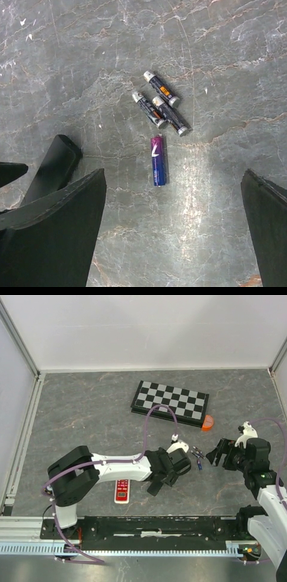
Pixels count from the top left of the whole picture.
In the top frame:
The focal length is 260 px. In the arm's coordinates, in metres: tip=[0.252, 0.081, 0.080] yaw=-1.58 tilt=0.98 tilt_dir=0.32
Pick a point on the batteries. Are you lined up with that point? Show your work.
Batteries: at (171, 116)
Spot straight below the gripper: (212, 166)
Gap right in the image ≈ -0.033 m
Gap up in the image ≈ 0.042 m
Image right, in the arm's axes = (cos(yaw), sin(yaw)) = (cos(-1.58), sin(-1.58)) = (-0.009, -1.000)
Image up, in the arm's axes = (-sin(yaw), cos(yaw)) = (1.000, -0.009)
Move = gap right × image right + gap up × image up = -0.033 × (-0.009, -1.000) + 0.042 × (1.000, -0.009) = (0.042, 0.033) m
Goal = tip + move = (0.252, 0.081) + (0.042, 0.033) = (0.294, 0.114) m
Distance to move = √(0.042² + 0.033²) = 0.053 m
Lined up (within 0.02 m)? 0.053 ≥ 0.02, so no
